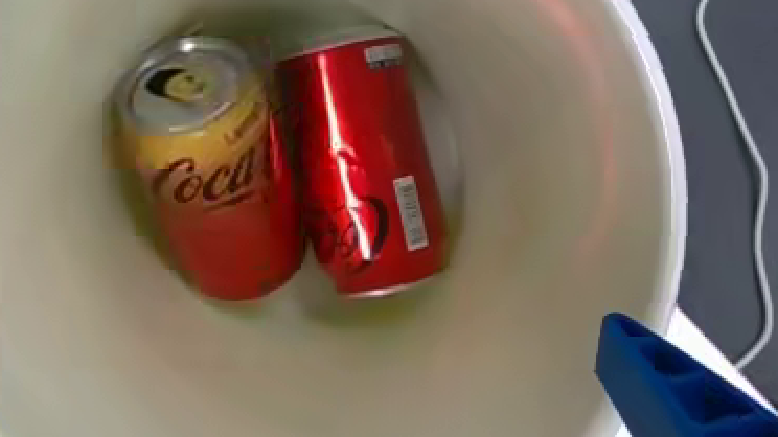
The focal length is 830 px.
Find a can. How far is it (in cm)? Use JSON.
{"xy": [208, 166], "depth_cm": 31.3}
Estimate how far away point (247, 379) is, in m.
0.326
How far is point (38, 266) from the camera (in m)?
0.285
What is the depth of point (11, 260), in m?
0.268
